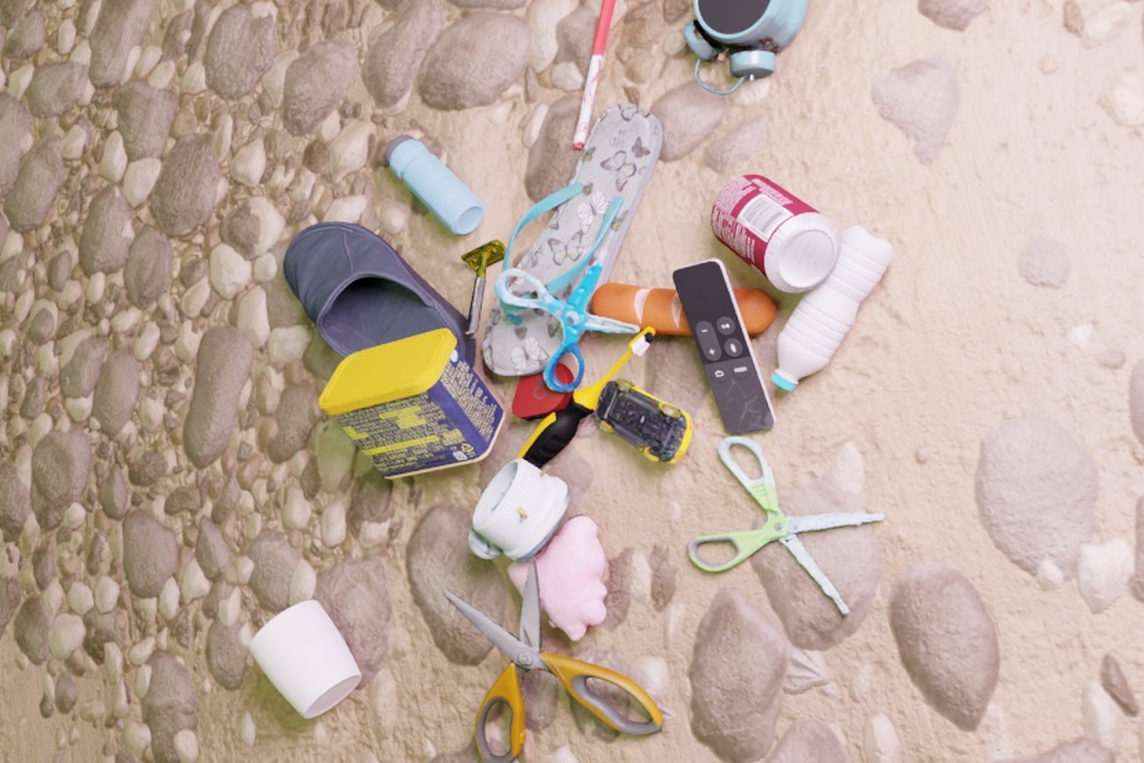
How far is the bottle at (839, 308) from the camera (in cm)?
98.0
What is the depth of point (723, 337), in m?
1.008
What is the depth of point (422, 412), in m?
1.118
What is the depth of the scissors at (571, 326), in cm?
107.9
